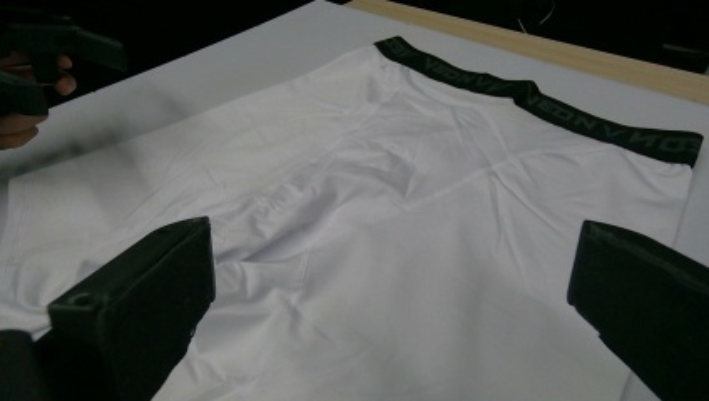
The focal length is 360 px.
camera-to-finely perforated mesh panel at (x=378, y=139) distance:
not in frame
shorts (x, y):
(x=402, y=218)
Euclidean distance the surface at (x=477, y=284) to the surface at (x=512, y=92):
20.3 cm
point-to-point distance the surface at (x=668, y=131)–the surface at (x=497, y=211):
15.6 cm
